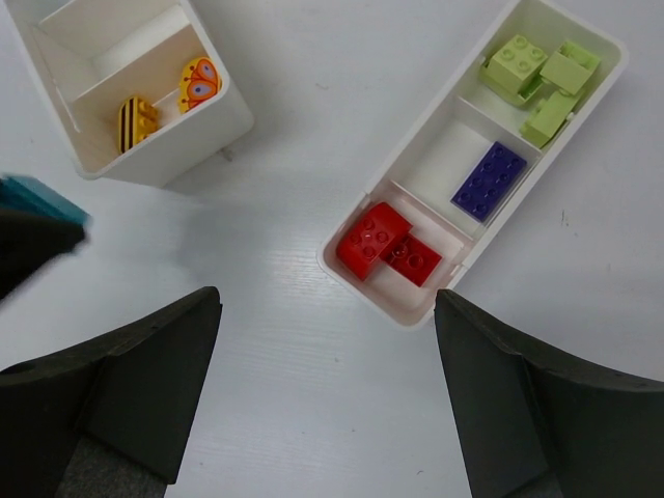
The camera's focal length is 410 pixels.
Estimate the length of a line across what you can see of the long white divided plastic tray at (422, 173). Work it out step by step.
True span ≈ 9.7 cm
Opposite edges: (421, 116), (524, 196)
Apparent span = √((524 − 421)² + (196 − 116)²) = 130 px
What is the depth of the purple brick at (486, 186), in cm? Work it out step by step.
True span ≈ 6.4 cm
Opposite edges: (467, 212), (512, 151)
Apparent span = √((512 − 467)² + (212 − 151)²) = 76 px
Depth = focal length × true span / apparent span = 410 × 6.4 / 76 = 34.5 cm
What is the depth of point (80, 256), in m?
0.413
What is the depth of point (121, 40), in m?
0.428
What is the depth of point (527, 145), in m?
0.321
